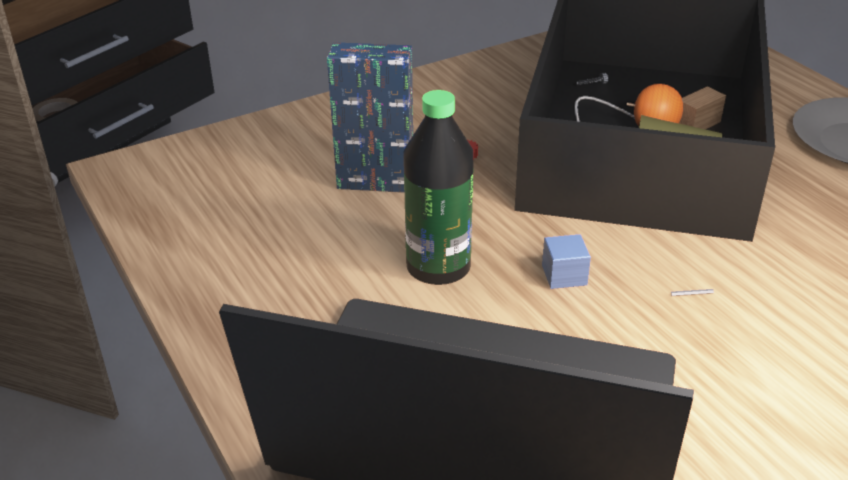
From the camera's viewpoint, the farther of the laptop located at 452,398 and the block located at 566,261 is the block.
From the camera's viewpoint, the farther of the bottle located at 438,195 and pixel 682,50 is pixel 682,50.
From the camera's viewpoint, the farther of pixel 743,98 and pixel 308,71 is pixel 308,71.
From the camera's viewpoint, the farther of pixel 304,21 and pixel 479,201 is pixel 304,21.
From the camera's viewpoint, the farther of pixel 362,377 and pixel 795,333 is pixel 795,333.
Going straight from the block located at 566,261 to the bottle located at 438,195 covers 0.149 meters.
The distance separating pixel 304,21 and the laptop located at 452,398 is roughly 2.666 meters.
